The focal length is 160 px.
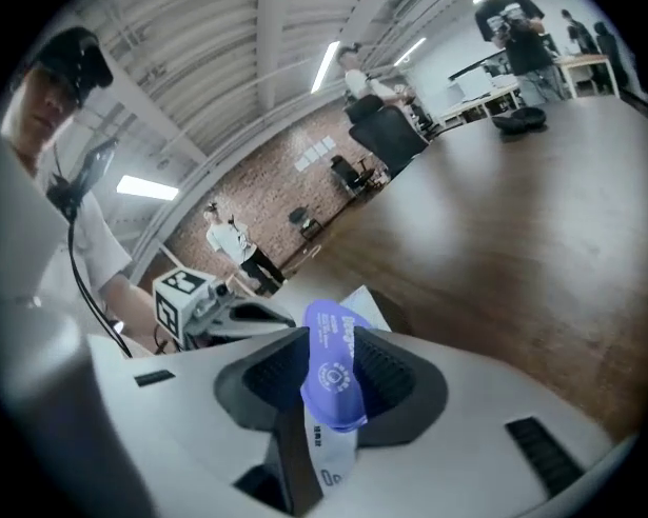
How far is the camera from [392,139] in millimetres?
913

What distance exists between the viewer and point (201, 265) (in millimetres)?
3110

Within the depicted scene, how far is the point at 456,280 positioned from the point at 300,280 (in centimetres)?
35.4

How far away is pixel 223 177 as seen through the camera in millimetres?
2853

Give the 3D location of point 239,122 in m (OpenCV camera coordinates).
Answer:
(-1.788, -2.812, 2.419)

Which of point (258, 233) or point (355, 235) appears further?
point (258, 233)

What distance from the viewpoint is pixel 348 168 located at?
10.485ft

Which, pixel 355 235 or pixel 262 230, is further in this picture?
pixel 262 230

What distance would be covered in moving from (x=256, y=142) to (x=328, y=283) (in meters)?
3.87

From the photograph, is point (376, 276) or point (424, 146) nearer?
point (376, 276)

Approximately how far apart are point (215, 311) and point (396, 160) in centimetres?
127.7

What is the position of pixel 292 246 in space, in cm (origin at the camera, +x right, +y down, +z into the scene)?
(-74.3, -28.2, 366.4)

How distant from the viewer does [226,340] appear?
0.16m

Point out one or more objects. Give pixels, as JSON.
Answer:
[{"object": "blue lid", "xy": [330, 378]}]

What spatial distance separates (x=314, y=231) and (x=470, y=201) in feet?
11.58

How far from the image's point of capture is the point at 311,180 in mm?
3440

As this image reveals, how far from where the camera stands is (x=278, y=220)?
343.7 cm

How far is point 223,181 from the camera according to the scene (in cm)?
287.6
